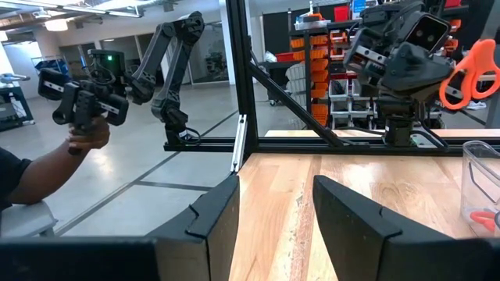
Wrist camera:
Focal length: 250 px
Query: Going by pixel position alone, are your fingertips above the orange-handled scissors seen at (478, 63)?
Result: no
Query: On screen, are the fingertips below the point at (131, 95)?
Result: yes
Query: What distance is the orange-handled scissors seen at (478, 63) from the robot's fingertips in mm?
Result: 292
